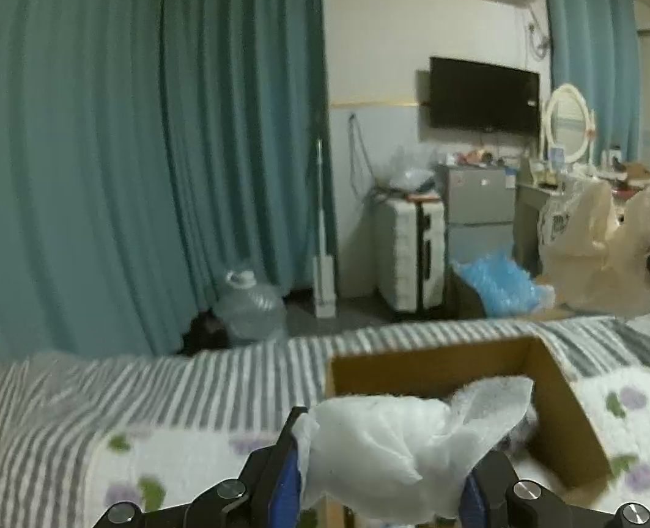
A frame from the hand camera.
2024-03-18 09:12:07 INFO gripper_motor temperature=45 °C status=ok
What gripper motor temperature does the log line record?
The log line records a gripper motor temperature of 45 °C.
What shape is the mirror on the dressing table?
Oval
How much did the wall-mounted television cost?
I can't tell the television's price from a photo.
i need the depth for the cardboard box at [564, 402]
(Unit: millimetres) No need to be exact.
It's roughly 273 mm from the lens.
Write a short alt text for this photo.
A robot gripper holds a crumpled white bundle over an open box on a bed in a cluttered bedroom.
